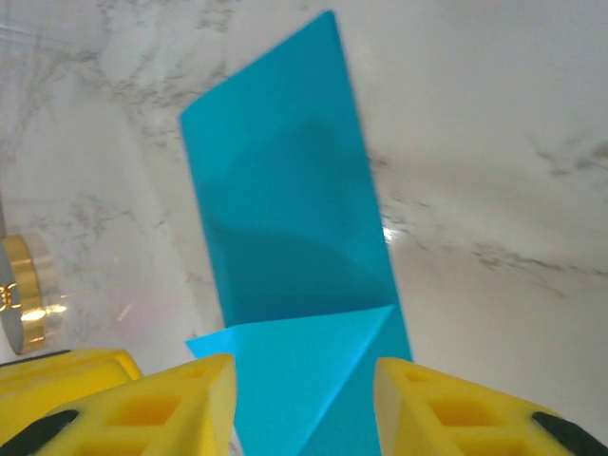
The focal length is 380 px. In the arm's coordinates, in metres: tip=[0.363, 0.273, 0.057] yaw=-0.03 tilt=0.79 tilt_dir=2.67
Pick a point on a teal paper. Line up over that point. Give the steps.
Teal paper: at (305, 370)
Spot straight below the gripper: (392, 328)
Error right in the picture ≈ -0.037 m
Error up in the picture ≈ -0.027 m
Picture right, in the arm's axes = (cos(yaw), sin(yaw)) = (cos(-0.03), sin(-0.03)) = (1.000, -0.030)
Picture up, in the arm's axes = (-sin(yaw), cos(yaw)) = (0.030, 1.000)
Move = error right * picture right + error up * picture up = -0.037 * (1.000, -0.030) + (-0.027) * (0.030, 1.000) = (-0.038, -0.026) m
Goal = tip + move = (0.363, 0.273) + (-0.038, -0.026) = (0.325, 0.247) m
Length of the move = sqrt((-0.038)^2 + (-0.026)^2) = 0.046 m
Lined up to begin with (within 0.02 m)? 0.046 >= 0.02, so no
